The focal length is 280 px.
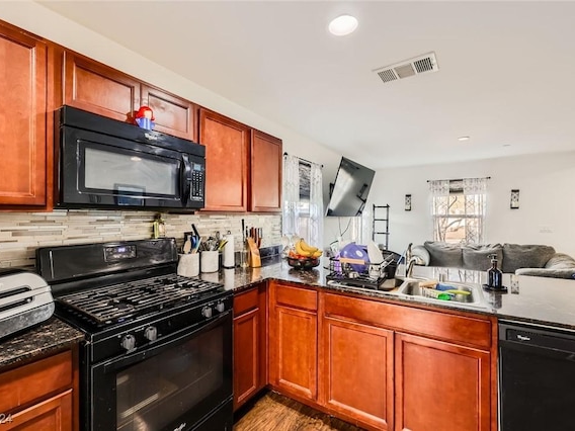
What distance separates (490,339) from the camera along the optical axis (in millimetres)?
1393

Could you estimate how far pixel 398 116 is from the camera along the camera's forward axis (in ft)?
9.61

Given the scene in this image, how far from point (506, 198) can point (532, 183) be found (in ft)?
1.45

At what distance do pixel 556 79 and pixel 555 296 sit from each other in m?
1.65

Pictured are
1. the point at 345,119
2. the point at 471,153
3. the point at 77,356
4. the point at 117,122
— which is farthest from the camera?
the point at 471,153

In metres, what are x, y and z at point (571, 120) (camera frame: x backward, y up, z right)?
(-3.17, 1.03, 3.07)

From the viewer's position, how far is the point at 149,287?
154 centimetres

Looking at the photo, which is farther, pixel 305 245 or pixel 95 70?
pixel 305 245

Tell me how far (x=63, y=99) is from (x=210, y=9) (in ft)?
2.69

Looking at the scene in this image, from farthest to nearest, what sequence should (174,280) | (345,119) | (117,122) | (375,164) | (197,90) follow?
1. (375,164)
2. (345,119)
3. (197,90)
4. (174,280)
5. (117,122)

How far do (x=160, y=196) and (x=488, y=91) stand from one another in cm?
265

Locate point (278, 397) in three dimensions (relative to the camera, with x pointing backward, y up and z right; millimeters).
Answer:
(-2124, -1362, -70)

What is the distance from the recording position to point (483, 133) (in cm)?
359

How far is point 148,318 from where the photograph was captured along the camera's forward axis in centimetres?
120

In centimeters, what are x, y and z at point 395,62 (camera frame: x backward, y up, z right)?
(-190, 101, 71)

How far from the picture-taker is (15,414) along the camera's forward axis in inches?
34.0

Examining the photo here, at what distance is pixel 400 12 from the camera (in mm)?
1437

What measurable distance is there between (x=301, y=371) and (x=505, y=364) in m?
1.17

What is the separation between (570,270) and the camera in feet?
11.5

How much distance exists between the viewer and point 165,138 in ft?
5.14

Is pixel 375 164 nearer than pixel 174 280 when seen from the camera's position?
No

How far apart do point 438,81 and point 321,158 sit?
6.89 feet

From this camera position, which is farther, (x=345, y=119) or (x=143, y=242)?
(x=345, y=119)
